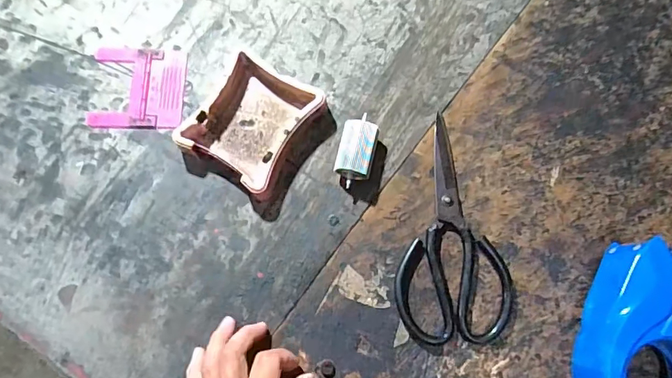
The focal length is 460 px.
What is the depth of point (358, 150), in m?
0.435
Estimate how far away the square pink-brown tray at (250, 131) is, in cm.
45.5
